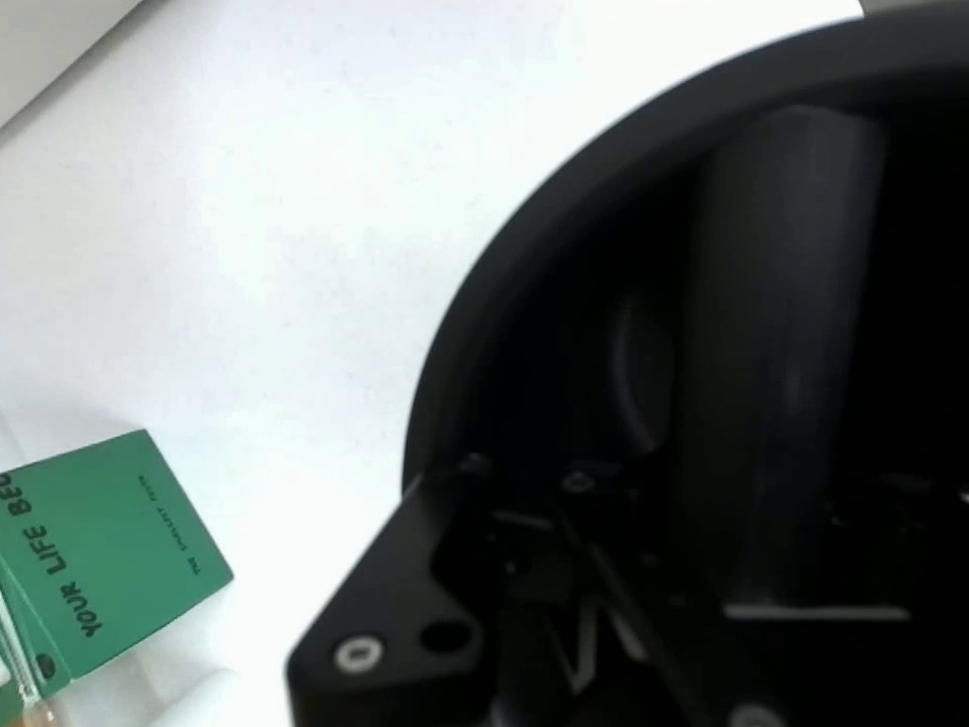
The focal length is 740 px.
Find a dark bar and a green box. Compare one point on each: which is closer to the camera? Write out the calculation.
Dark bar: pixel (795, 173), depth: about 11.6 cm
Green box: pixel (104, 558), depth: about 42.4 cm
Comparison: 11.6 < 42.4
Closer: dark bar
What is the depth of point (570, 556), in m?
0.108
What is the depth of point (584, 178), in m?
0.131
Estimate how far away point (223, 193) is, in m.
0.439
